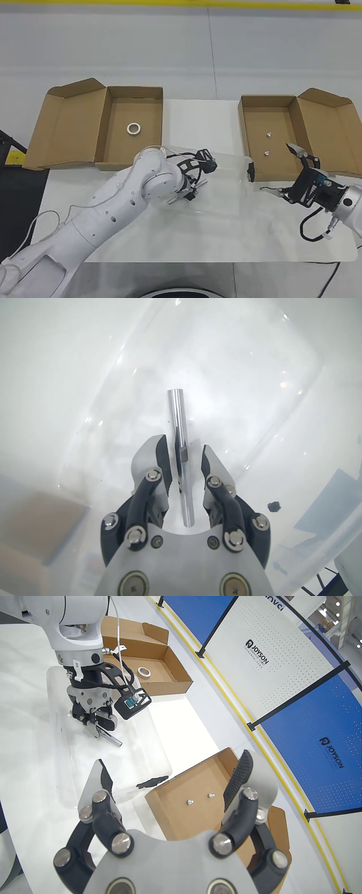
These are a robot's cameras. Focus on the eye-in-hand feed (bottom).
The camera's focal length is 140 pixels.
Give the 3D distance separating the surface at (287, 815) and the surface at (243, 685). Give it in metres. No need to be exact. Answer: 1.70 metres
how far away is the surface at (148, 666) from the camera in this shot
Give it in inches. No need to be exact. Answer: 22 inches
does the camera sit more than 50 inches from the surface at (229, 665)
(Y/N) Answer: Y
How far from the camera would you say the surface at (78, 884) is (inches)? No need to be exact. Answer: 2 inches
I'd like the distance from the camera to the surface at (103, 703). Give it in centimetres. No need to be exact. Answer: 29 centimetres
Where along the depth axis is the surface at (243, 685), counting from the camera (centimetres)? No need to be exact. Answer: 181 centimetres
